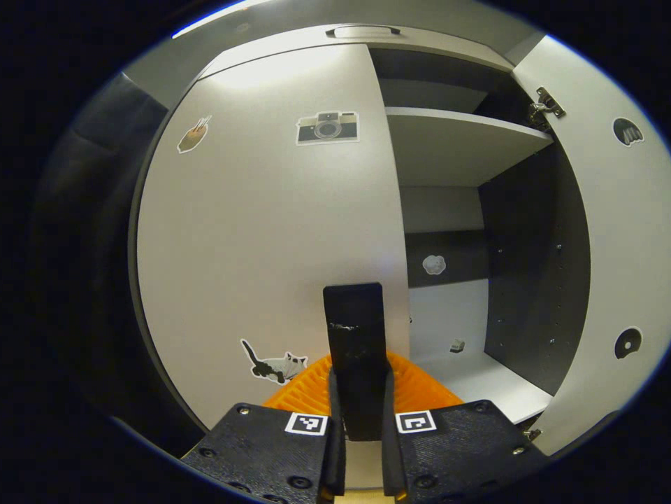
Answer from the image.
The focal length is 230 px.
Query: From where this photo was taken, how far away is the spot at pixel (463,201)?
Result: About 42.0 centimetres.
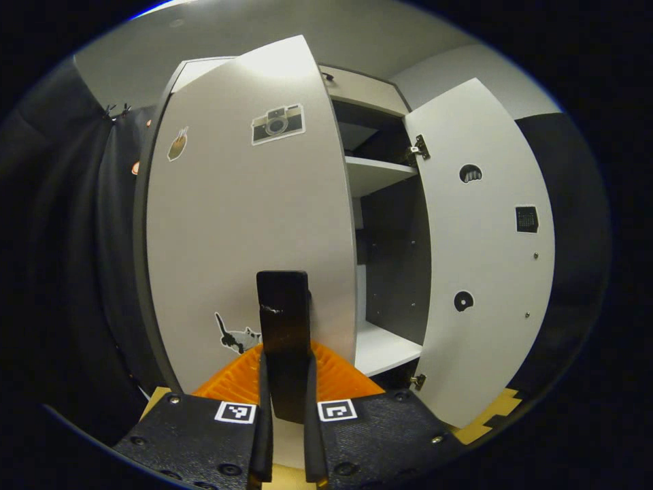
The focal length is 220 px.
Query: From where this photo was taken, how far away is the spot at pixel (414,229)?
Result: About 15.3 centimetres.
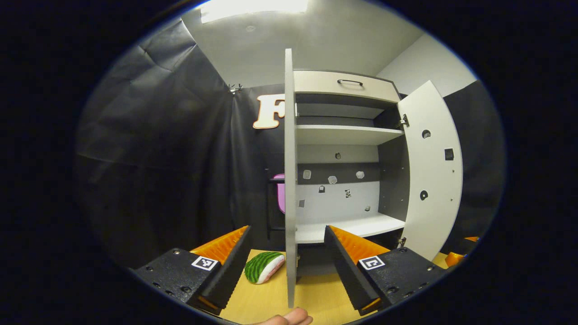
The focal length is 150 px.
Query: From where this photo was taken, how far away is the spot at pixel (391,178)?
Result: About 19.6 centimetres.
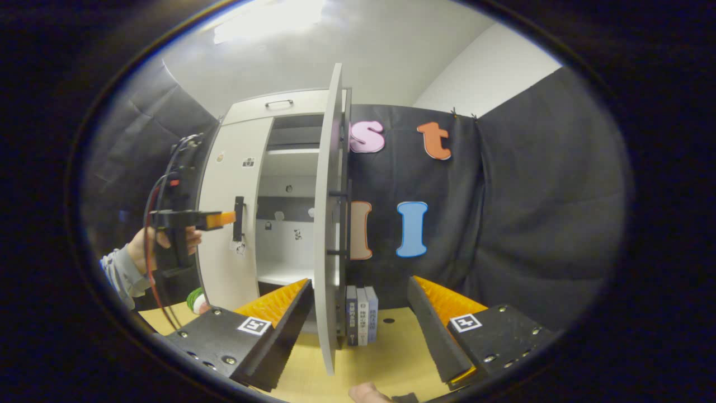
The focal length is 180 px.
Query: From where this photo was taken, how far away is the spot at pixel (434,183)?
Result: About 83.9 centimetres.
